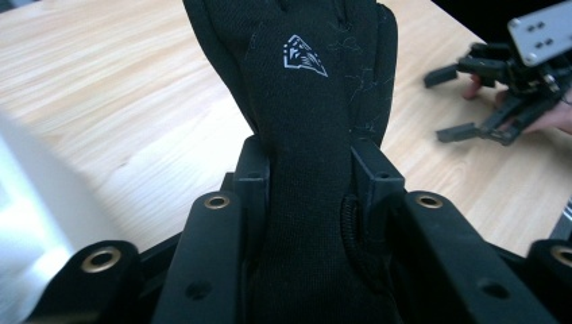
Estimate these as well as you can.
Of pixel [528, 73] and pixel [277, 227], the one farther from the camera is pixel [528, 73].
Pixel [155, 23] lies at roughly 14.5 inches from the camera.
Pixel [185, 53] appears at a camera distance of 14.0 inches.
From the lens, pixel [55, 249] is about 9.4 inches away.
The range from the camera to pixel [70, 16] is 13.8 inches.
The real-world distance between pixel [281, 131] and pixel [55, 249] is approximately 9.9 inches.
